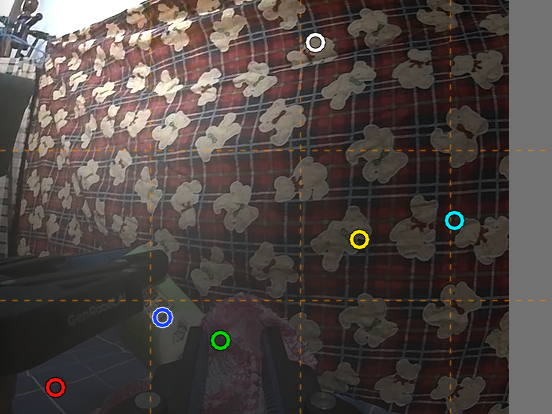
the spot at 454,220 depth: 0.341 m
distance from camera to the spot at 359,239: 0.390 m
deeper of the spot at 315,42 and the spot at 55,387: the spot at 315,42
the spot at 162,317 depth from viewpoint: 0.180 m
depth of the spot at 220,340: 0.119 m
